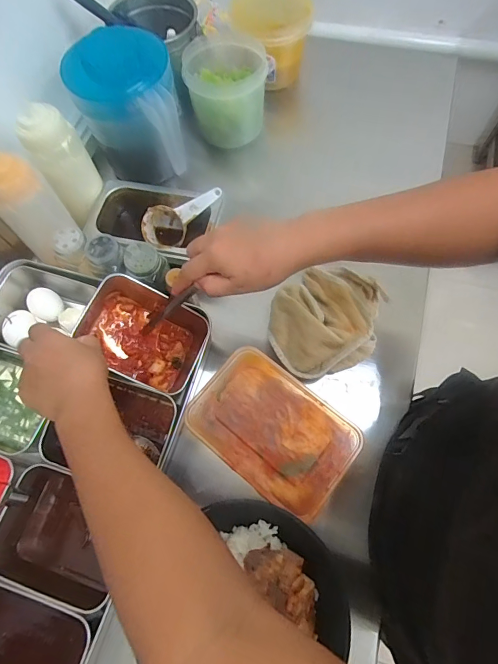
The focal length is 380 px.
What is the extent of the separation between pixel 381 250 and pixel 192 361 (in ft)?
0.867

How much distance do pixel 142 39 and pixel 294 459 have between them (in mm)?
545

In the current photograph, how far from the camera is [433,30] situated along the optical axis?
1203 millimetres

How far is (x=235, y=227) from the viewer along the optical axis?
334 mm

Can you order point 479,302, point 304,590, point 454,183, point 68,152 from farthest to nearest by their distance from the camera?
point 479,302 > point 68,152 > point 304,590 > point 454,183

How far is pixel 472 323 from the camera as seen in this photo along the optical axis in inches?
21.47

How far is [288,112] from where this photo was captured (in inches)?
28.02

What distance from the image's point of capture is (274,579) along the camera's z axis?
0.355 m

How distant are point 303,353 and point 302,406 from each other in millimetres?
72

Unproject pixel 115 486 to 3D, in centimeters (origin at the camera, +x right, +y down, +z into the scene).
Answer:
(-8.8, 10.2, 25.2)

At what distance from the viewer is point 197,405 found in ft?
1.383

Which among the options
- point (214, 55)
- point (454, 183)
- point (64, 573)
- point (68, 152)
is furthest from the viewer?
point (214, 55)

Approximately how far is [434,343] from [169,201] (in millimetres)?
440

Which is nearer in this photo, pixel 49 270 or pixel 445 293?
pixel 49 270

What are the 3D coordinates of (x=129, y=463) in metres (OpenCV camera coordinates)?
(-0.085, 0.094, 0.273)

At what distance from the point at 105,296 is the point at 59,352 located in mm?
139

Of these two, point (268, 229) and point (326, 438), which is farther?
point (326, 438)

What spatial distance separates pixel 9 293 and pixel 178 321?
23.2 cm

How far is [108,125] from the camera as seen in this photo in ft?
1.666

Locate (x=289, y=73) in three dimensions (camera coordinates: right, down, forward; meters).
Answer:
(0.069, -0.436, 0.643)

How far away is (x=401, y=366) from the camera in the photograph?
26.81 inches

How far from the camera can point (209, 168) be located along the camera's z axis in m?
0.682

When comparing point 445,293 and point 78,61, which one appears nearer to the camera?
point 78,61
